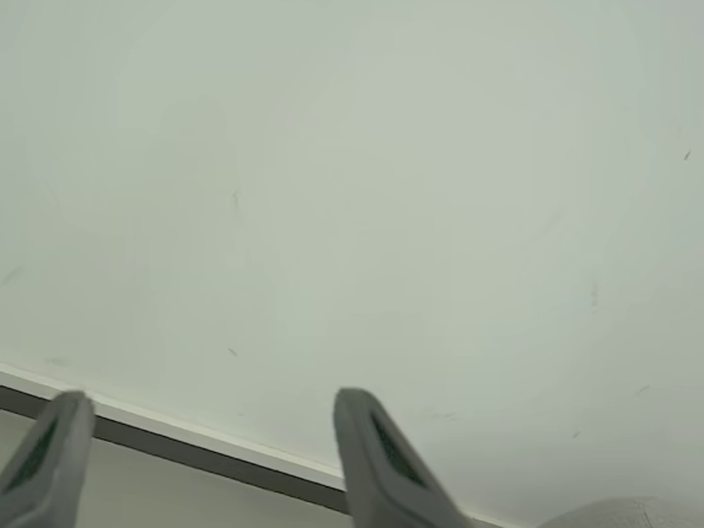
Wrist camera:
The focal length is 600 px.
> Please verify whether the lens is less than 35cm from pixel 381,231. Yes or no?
No.
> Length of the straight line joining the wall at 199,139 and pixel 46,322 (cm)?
28.5
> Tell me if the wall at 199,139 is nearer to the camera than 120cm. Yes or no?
Yes.
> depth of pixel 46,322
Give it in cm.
65.9
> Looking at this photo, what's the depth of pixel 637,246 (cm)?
77.1
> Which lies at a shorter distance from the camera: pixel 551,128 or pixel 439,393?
pixel 551,128
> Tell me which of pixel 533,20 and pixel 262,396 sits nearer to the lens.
pixel 533,20
